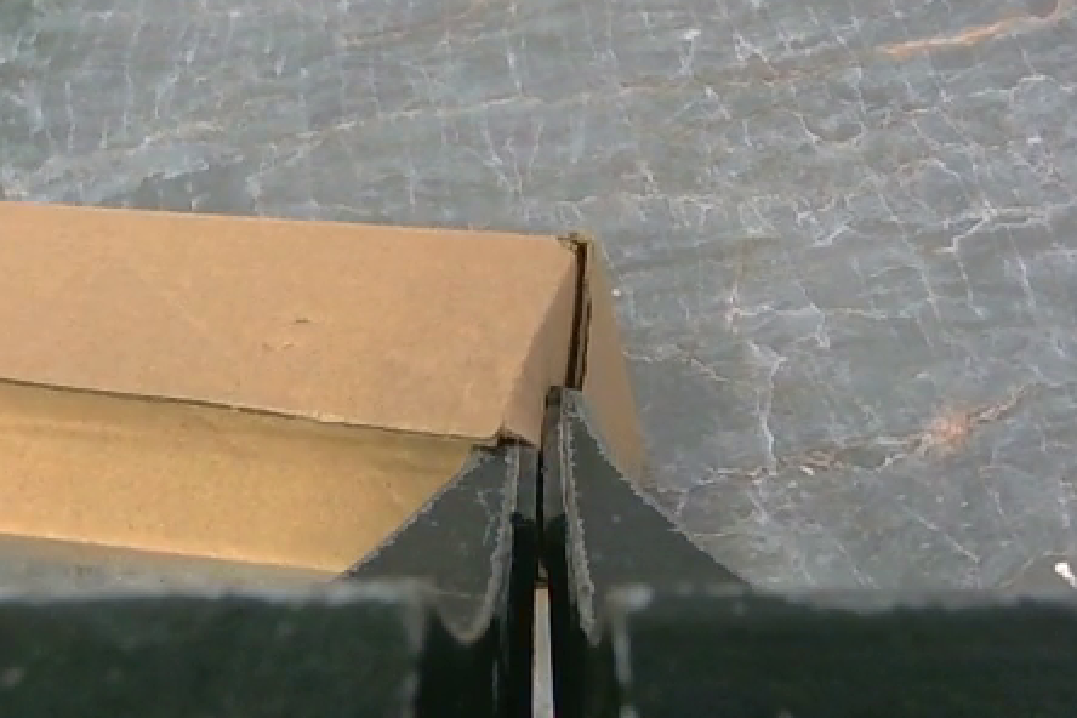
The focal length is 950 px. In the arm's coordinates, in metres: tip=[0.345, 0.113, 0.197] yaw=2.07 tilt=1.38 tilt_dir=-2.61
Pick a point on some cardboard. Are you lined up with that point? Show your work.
Cardboard: at (69, 382)
Going straight down, the gripper lands at: (539, 415)
Gap right in the image ≈ -0.071 m
Gap up in the image ≈ 0.003 m
Image right, in the arm's axes = (cos(yaw), sin(yaw)) = (cos(2.07), sin(2.07)) = (-0.479, 0.878)
Image up, in the arm's axes = (-sin(yaw), cos(yaw)) = (-0.878, -0.479)
Move = gap right * image right + gap up * image up = -0.071 * (-0.479, 0.878) + 0.003 * (-0.878, -0.479) = (0.031, -0.064) m
Goal = tip + move = (0.345, 0.113) + (0.031, -0.064) = (0.376, 0.049) m
Length of the move = sqrt(0.031^2 + (-0.064)^2) = 0.071 m
Lined up (within 0.02 m)? 0.071 >= 0.02, so no
